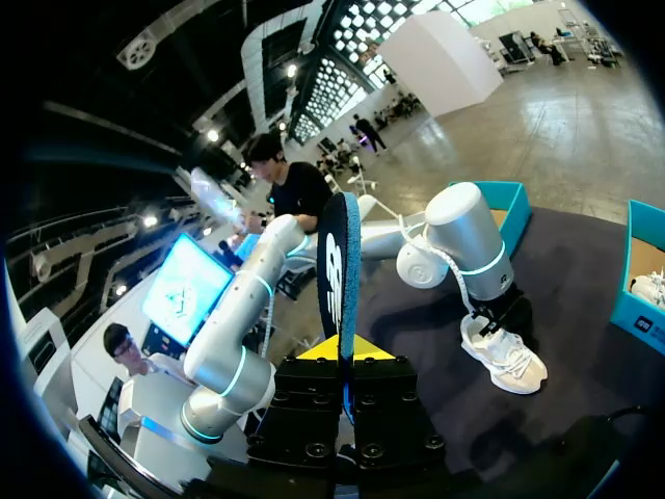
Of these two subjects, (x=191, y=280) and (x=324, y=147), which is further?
(x=324, y=147)

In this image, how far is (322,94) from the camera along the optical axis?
230.23 inches

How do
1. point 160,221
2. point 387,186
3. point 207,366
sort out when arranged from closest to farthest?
point 207,366 < point 387,186 < point 160,221

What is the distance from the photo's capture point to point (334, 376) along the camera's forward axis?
0.077 m

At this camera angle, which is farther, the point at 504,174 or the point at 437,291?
the point at 504,174

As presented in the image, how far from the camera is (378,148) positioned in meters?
6.250

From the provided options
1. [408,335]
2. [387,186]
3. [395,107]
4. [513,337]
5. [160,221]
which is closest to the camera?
[513,337]

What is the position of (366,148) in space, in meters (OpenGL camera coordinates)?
(0.646, 3.632, -6.760)

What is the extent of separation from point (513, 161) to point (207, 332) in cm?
305.7

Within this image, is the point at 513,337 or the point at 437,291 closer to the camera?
the point at 513,337

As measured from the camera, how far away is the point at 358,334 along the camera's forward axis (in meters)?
0.879

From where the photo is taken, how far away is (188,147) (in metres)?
4.297

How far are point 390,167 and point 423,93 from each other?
265.1 cm

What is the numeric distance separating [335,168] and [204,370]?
7141mm

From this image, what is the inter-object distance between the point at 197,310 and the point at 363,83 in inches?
298.94

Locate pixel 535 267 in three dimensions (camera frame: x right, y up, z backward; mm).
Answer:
(572, -37, -481)

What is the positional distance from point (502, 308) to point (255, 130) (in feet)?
25.699

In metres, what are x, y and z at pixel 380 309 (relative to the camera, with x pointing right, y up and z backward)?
(0.141, -0.225, -0.890)

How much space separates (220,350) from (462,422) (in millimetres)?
573

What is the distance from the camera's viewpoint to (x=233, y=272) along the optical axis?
183.9cm

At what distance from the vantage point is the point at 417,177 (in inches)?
135.77

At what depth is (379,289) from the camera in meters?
0.987

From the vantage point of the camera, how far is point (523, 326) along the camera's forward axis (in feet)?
1.000
